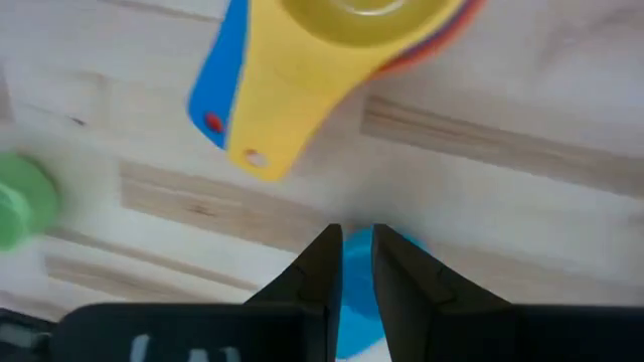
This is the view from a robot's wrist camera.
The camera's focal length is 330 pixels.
Operator: the green cup less than 50 centimetres from the end effector fingertips
Robot: Yes
